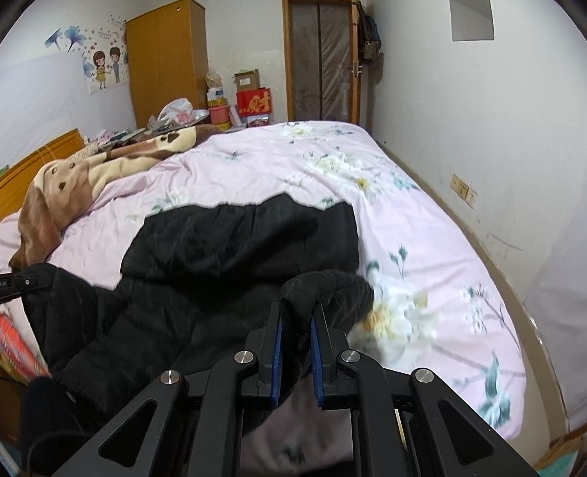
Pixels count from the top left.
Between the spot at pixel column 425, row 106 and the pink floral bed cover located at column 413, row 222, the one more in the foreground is the pink floral bed cover located at column 413, row 222.
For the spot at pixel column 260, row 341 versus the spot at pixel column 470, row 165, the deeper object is the spot at pixel column 470, row 165.
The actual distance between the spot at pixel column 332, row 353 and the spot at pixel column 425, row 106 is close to 181.1 centimeters.
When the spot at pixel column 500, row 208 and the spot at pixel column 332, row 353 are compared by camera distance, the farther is the spot at pixel column 500, row 208.
